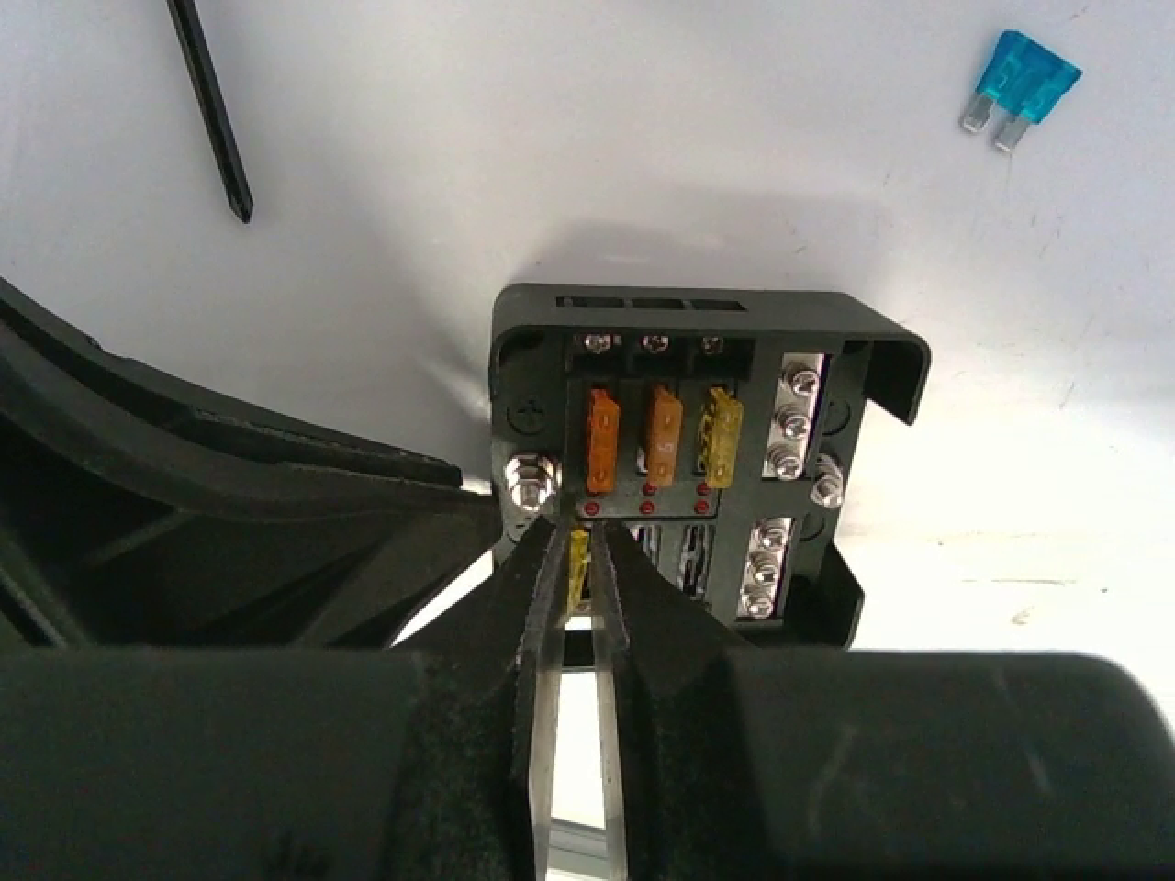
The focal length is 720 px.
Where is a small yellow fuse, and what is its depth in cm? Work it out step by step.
Location: (720, 426)
Edge pixels: (711, 485), (726, 392)
Span in pixels = sqrt((726 - 711)^2 + (485 - 392)^2) = 94 px
Actual span ≈ 2.0 cm
Depth = focal length * actual span / span in pixels = 720 * 2.0 / 94 = 15.3 cm
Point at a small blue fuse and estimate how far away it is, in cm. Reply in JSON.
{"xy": [1025, 78], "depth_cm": 15.7}
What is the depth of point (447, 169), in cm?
15.3
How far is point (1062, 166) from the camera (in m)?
0.168
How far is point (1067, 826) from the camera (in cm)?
2.9
